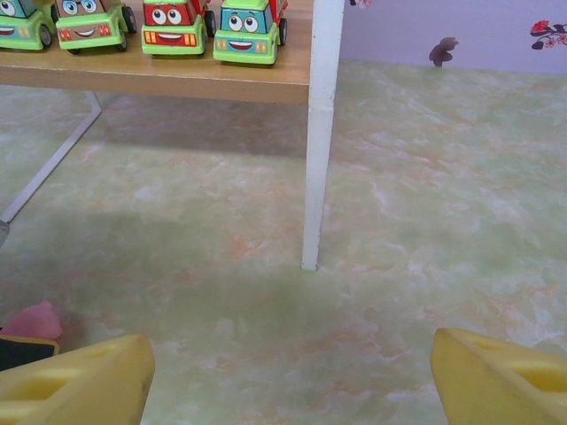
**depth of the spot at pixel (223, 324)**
25.2 cm.

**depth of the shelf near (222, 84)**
16.5 cm.

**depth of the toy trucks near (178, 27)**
16.3 cm.

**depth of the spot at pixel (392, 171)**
35.8 cm.

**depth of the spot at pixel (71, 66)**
17.1 cm.

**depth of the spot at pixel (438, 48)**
48.6 cm.

